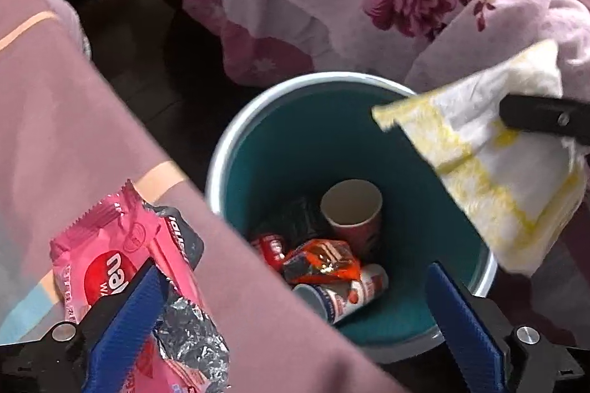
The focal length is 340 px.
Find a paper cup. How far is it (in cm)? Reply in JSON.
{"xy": [354, 208], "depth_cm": 38.8}
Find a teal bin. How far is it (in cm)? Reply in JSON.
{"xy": [304, 145], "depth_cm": 35.1}
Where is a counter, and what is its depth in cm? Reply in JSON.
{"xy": [26, 100], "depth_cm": 17.5}
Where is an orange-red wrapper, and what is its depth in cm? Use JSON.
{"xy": [321, 261], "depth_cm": 34.1}
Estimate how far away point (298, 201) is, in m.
0.441
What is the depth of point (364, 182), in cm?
40.2
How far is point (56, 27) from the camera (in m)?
0.213
